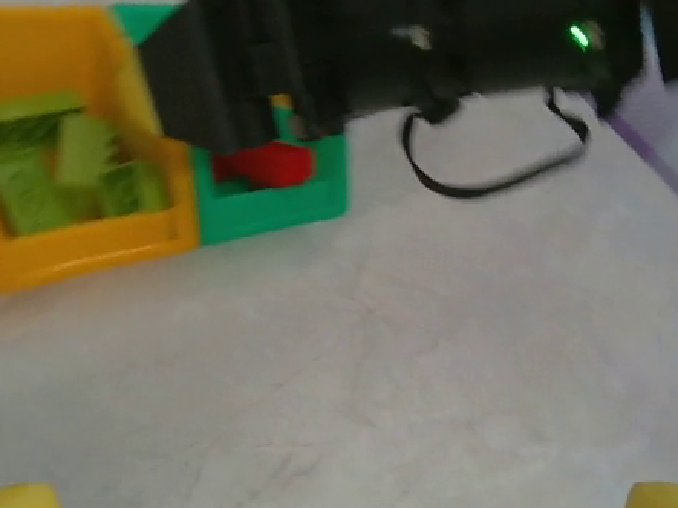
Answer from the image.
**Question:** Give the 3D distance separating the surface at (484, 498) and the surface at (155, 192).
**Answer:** 28 cm

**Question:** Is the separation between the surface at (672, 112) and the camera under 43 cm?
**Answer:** No

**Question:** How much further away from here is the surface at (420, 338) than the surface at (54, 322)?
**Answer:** 9 cm

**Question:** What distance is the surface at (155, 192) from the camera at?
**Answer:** 37 cm

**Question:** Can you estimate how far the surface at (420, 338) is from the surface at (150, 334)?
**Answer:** 19 cm

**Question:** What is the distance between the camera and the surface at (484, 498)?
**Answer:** 37 cm

